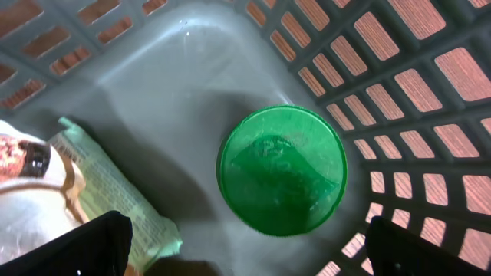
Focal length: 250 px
[request] What's the distance to the green-lidded jar at (281, 167) from the camera position (centimeters)?
[reply] Estimated at 12.4cm.
[request] Before I pick it up, is the green-lidded jar at (281, 167) wider than 10cm?
[reply] nope
